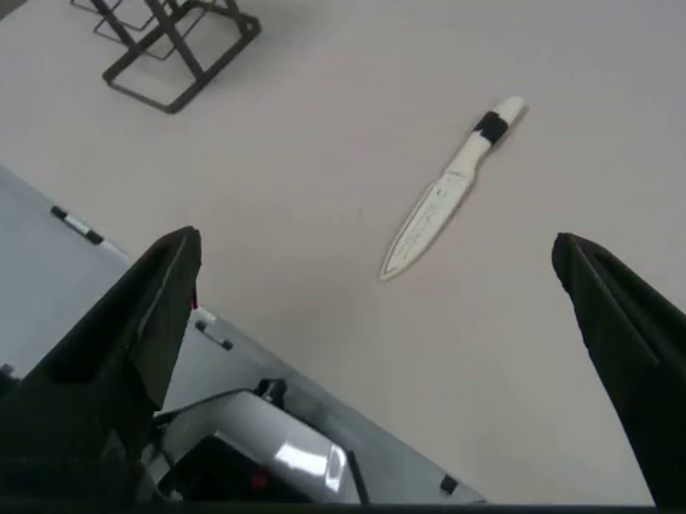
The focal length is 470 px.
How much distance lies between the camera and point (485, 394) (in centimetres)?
30.3

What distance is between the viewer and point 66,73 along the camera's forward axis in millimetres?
551

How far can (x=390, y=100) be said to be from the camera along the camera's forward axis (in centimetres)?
42.8

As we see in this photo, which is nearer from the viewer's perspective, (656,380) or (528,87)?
(656,380)

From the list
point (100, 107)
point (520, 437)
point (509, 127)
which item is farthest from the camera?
point (100, 107)

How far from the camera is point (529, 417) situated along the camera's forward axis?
0.292m

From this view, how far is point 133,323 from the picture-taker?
8.6 cm

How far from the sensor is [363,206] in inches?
15.15

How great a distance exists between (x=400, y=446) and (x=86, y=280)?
1431 mm

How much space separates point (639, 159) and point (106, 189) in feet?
1.532

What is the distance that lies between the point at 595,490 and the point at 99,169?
1.617 ft

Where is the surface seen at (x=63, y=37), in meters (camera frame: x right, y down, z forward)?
(-0.351, -0.276, 0.586)

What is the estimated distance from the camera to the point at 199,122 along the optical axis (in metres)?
0.467

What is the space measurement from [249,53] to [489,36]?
245 mm

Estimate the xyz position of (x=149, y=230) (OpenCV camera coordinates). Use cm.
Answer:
(-17.4, -2.4, 42.2)

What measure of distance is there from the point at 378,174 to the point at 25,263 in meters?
1.604

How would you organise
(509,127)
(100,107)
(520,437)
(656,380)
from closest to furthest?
(656,380), (520,437), (509,127), (100,107)

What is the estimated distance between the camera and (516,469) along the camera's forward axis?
0.281m

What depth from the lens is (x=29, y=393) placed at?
0.232ft

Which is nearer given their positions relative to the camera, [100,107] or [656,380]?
[656,380]

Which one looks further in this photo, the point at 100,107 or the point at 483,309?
the point at 100,107

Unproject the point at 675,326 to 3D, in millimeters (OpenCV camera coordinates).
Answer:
(62, 13, 86)

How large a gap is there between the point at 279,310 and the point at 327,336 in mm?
45
